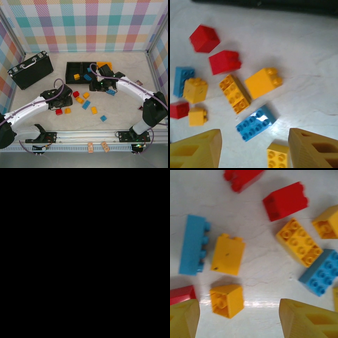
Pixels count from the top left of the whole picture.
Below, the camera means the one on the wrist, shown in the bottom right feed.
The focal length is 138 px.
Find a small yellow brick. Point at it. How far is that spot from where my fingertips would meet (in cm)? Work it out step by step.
Where the fingertips would meet: at (239, 306), depth ≈ 9.3 cm
Small yellow brick: at (226, 300), depth ≈ 16.3 cm
Forward = object depth − fingertip depth = 16.3 − 9.3 = 7.0 cm
Right of the fingertips ≈ -1.4 cm
Down from the fingertips ≈ 1.9 cm
Straight-line distance = √(forward² + right² + down²) = √(7.0² + (-1.4)² + 1.9²) = 7.4 cm
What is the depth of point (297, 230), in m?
0.176
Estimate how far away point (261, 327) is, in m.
0.202
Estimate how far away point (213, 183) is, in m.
0.171
